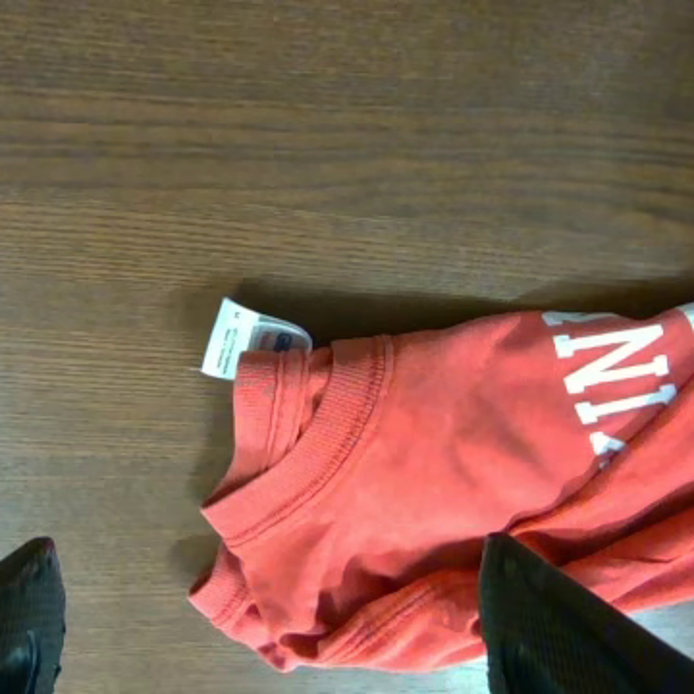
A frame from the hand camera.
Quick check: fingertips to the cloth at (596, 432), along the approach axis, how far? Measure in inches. 5.3 inches
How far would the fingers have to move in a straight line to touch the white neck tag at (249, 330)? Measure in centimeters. 13.9 centimeters
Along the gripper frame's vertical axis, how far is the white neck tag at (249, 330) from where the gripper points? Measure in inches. down: 0.9 inches
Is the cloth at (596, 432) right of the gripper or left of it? right
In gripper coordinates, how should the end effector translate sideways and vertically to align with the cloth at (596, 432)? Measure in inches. right: 5.0 inches, down: 2.5 inches
